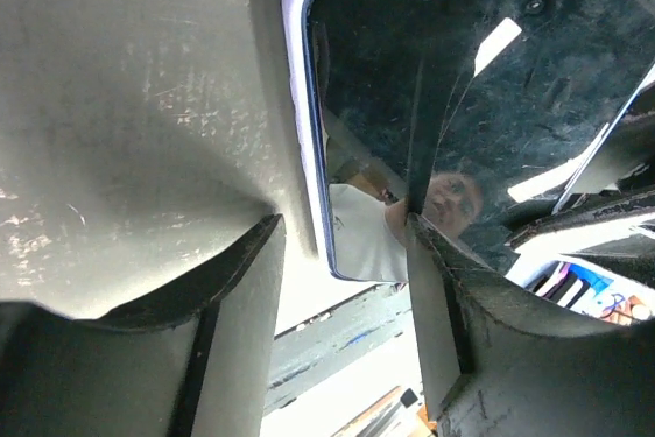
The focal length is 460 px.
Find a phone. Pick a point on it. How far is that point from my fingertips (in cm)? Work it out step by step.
Where the fingertips would meet: at (343, 226), depth: about 14.9 cm
Phone: at (519, 49), depth: about 9.8 cm
Forward = object depth - fingertip depth = 9.8 - 14.9 = -5.1 cm
Right of the fingertips: about 3.8 cm
Down from the fingertips: about -4.5 cm
Straight-line distance = sqrt(forward^2 + right^2 + down^2) = sqrt((-5.1)^2 + 3.8^2 + (-4.5)^2) = 7.8 cm
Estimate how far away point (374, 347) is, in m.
0.37
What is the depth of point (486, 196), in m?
0.14
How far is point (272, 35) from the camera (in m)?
0.10
